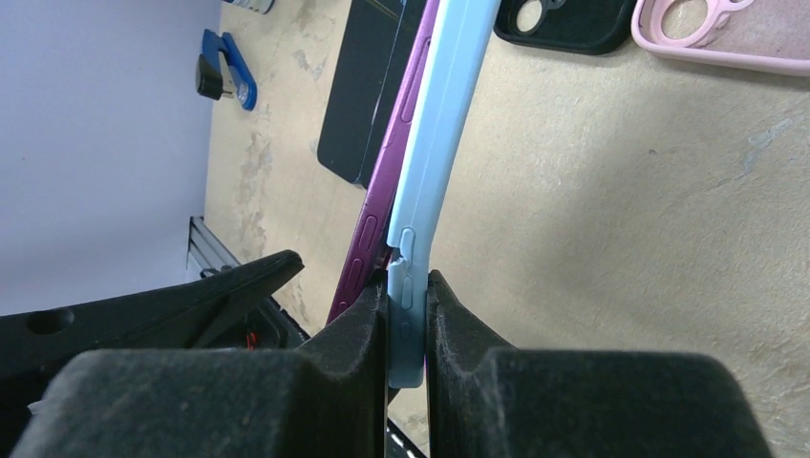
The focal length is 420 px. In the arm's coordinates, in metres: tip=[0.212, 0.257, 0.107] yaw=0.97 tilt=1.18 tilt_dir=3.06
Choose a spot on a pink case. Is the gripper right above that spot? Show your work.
Pink case: pixel (752, 35)
Going straight down, the gripper lands at: (553, 269)
Error right in the image ≈ 0.084 m
Error up in the image ≈ 0.087 m
Image right, in the arm's axes = (cos(yaw), sin(yaw)) = (cos(0.97), sin(0.97)) = (0.565, 0.825)
Image up, in the arm's axes = (-sin(yaw), cos(yaw)) = (-0.825, 0.565)
Move = error right × image right + error up × image up = 0.084 × (0.565, 0.825) + 0.087 × (-0.825, 0.565) = (-0.024, 0.118) m
Goal = tip + move = (0.212, 0.257) + (-0.024, 0.118) = (0.188, 0.375) m
Length of the move = √((-0.024)² + 0.118²) = 0.120 m
Lined up (within 0.02 m)? 0.120 ≥ 0.02, so no
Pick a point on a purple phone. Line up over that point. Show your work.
Purple phone: pixel (370, 252)
Going straight down, the gripper lands at: (553, 269)
Error right in the image ≈ 0.018 m (as if seen from straight overhead; perspective puts the point's pixel left of the landing spot)
Error up in the image ≈ 0.010 m
Image right, in the arm's axes = (cos(yaw), sin(yaw)) = (cos(0.97), sin(0.97)) = (0.565, 0.825)
Image up, in the arm's axes = (-sin(yaw), cos(yaw)) = (-0.825, 0.565)
Move = error right × image right + error up × image up = 0.018 × (0.565, 0.825) + 0.010 × (-0.825, 0.565) = (0.002, 0.020) m
Goal = tip + move = (0.212, 0.257) + (0.002, 0.020) = (0.214, 0.277) m
Length of the move = √(0.002² + 0.020²) = 0.02010 m
Lined up before the move (within 0.02 m)? 0.02010 ≥ 0.02, so no
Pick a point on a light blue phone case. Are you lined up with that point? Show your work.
Light blue phone case: pixel (465, 19)
Going straight down, the gripper lands at: (553, 269)
Error right in the image ≈ 0.058 m (as if seen from straight overhead; perspective puts the point's pixel left of the landing spot)
Error up in the image ≈ 0.058 m
Image right, in the arm's axes = (cos(yaw), sin(yaw)) = (cos(0.97), sin(0.97)) = (0.565, 0.825)
Image up, in the arm's axes = (-sin(yaw), cos(yaw)) = (-0.825, 0.565)
Move = error right × image right + error up × image up = 0.058 × (0.565, 0.825) + 0.058 × (-0.825, 0.565) = (-0.015, 0.081) m
Goal = tip + move = (0.212, 0.257) + (-0.015, 0.081) = (0.197, 0.338) m
Length of the move = √((-0.015)² + 0.081²) = 0.082 m
Lined up (within 0.02 m)? 0.082 ≥ 0.02, so no
